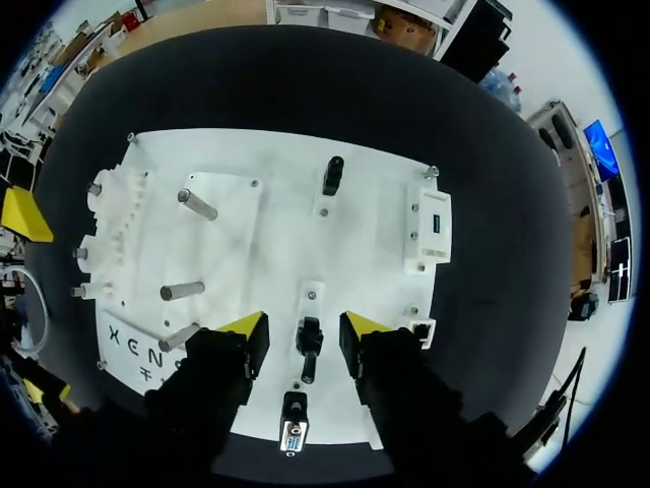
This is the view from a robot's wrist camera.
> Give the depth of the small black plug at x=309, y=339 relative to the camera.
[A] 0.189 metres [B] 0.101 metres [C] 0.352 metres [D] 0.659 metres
[B] 0.101 metres
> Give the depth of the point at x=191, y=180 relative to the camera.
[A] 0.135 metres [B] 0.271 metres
[A] 0.135 metres
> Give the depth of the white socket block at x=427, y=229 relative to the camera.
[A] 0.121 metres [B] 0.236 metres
[A] 0.121 metres
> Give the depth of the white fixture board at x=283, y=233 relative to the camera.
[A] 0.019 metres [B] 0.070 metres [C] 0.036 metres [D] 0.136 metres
[D] 0.136 metres
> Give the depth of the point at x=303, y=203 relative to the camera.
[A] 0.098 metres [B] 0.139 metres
[B] 0.139 metres
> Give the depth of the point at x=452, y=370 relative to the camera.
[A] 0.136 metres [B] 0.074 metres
[A] 0.136 metres
